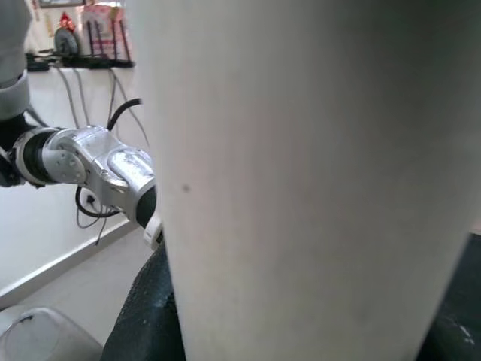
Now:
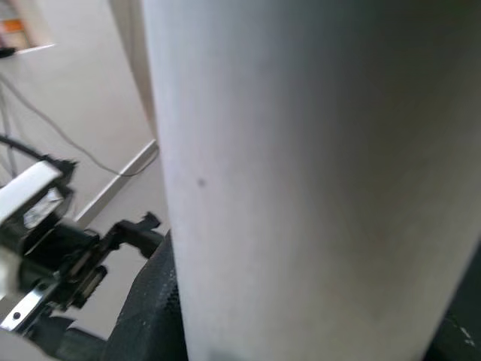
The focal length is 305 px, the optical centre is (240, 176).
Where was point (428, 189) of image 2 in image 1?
out of view
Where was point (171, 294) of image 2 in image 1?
on the gripper
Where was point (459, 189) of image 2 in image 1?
out of view
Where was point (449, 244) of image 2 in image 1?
out of view
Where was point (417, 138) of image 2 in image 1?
out of view
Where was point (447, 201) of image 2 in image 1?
out of view
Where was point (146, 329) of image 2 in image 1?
on the gripper
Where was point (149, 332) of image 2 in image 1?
on the gripper
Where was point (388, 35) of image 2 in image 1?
out of view
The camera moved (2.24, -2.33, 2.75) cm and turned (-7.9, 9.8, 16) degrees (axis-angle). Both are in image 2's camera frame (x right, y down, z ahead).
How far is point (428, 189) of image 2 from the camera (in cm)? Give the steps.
Match in image 1: out of view, so can't triangulate
Estimated depth ≈ 4.7 cm
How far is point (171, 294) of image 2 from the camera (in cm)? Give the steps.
Match in image 1: it moves with the camera, so can't triangulate
Estimated depth ≈ 6.2 cm
